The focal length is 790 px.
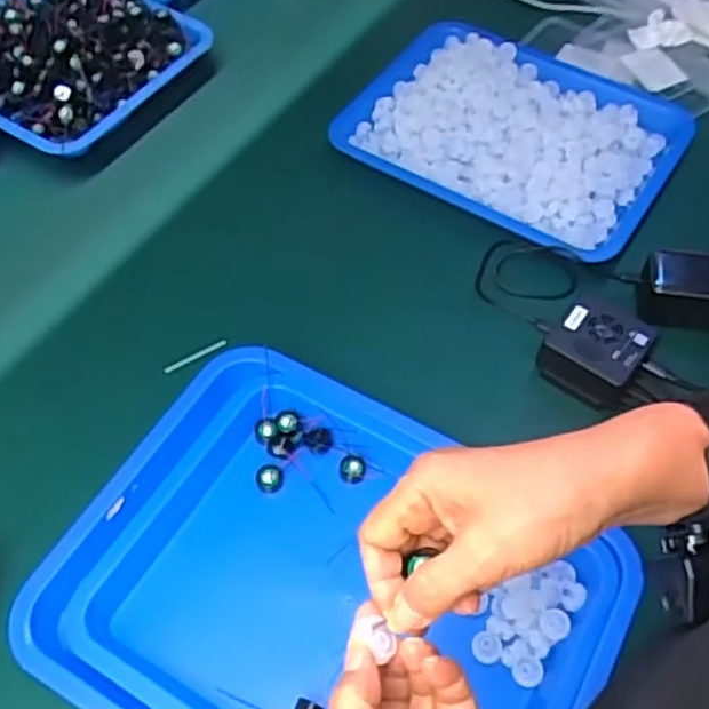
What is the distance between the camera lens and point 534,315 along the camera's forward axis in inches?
28.55

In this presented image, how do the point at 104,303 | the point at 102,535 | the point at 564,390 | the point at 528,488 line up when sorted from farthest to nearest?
the point at 104,303, the point at 564,390, the point at 102,535, the point at 528,488

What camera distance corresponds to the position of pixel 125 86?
851 mm

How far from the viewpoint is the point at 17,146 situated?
0.812m

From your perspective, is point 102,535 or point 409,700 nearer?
point 409,700

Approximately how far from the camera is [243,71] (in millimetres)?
929

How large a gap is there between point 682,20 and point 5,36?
0.743m

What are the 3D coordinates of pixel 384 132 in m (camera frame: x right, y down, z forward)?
(0.032, -0.234, 0.832)

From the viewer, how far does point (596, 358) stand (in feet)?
2.156

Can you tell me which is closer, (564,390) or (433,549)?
(433,549)

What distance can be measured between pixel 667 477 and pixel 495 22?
789 millimetres

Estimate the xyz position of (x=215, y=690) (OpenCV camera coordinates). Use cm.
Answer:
(-9.5, 23.1, 54.4)

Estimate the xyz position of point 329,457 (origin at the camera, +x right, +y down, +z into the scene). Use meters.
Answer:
(-0.020, 0.085, 0.644)

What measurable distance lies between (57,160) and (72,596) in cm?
46.1

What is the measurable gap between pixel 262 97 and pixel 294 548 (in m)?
0.565

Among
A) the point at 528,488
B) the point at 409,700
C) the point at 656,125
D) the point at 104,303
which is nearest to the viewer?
the point at 528,488

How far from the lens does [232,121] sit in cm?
92.2

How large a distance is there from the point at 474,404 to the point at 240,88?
0.469 m

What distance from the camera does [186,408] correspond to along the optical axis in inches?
25.49

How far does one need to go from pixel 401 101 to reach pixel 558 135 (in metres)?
0.169

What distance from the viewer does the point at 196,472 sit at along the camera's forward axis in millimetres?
634

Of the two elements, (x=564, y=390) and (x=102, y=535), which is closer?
(x=102, y=535)

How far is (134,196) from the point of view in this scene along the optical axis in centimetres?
87.8
